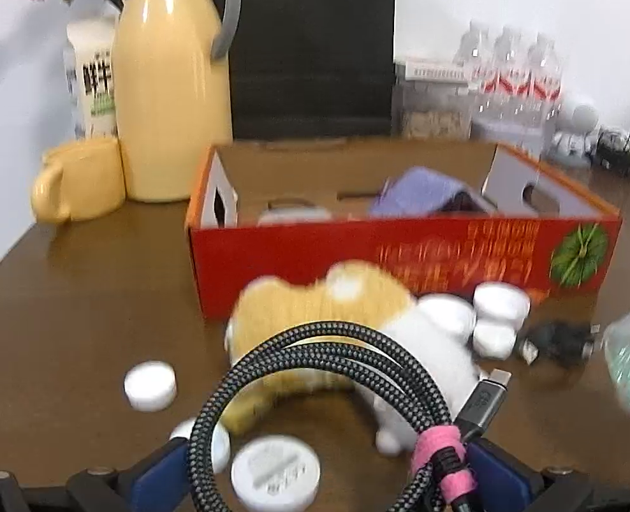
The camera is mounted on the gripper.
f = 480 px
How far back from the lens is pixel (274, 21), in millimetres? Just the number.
600
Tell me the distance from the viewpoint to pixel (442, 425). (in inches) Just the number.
5.2
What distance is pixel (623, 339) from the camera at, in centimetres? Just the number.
17.9
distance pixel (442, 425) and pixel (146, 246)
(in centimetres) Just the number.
36.5
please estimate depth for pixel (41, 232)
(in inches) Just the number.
19.2
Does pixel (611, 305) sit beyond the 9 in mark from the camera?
Yes.
